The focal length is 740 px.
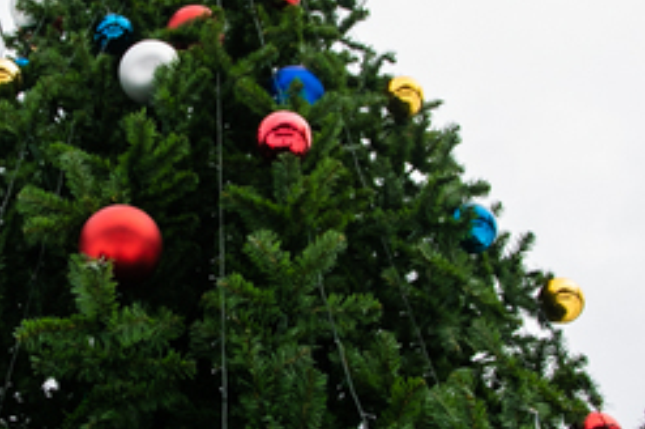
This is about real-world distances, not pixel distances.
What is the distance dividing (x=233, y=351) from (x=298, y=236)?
59 centimetres

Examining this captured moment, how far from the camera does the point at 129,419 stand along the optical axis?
7.27 feet

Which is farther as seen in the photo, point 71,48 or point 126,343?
point 71,48

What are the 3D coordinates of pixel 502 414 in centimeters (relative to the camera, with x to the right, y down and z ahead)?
(58, 67, 266)

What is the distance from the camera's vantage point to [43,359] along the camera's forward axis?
7.03ft

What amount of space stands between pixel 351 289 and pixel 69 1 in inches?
94.6

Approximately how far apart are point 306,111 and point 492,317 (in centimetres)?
116

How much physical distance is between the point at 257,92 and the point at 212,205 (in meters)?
0.53

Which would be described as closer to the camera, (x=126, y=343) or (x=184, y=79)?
(x=126, y=343)

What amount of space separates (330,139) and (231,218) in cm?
53

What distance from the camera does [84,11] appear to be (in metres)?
4.07

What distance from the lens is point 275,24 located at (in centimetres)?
454

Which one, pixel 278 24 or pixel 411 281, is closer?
pixel 411 281

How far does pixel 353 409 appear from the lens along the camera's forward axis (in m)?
2.77

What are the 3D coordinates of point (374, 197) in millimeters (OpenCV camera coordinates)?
(223, -78, 3564)

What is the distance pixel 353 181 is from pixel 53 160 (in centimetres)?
141

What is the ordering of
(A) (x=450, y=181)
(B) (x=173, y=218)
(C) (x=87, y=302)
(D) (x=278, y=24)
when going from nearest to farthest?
(C) (x=87, y=302) → (B) (x=173, y=218) → (A) (x=450, y=181) → (D) (x=278, y=24)

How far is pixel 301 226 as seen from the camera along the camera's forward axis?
2610mm

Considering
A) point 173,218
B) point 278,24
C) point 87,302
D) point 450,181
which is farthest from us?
point 278,24

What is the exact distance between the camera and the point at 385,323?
3.26 m

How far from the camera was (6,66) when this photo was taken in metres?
3.94

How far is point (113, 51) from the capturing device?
13.2 ft

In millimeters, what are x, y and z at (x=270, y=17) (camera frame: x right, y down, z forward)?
(-338, -1230, 4704)
